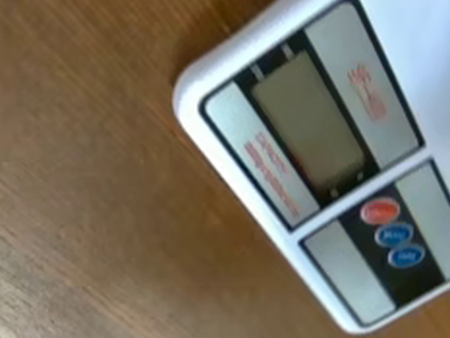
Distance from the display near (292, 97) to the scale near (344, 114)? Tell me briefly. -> The display near (292, 97) lies at a distance from the scale near (344, 114) of about 2.1 cm.
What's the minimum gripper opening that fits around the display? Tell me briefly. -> Side to side, the width of the display is about 2.1 cm.
